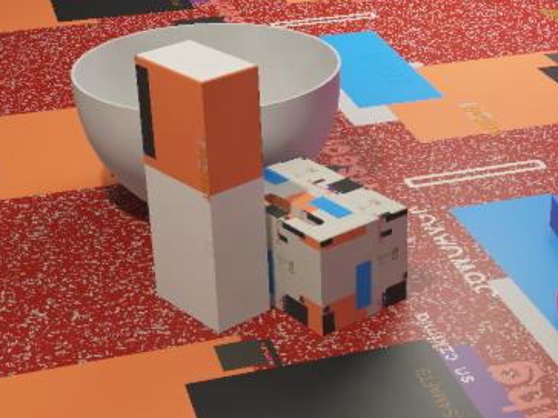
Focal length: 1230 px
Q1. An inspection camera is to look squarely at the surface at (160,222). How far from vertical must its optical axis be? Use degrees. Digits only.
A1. 90

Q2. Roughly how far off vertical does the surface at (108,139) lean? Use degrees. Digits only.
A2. 9

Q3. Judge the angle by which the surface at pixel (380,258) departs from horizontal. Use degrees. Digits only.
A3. 90

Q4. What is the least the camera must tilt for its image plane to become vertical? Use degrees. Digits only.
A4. 26

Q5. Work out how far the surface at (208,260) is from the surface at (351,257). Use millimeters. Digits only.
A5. 74

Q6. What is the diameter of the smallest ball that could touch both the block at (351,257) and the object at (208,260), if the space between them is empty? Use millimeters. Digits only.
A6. 5

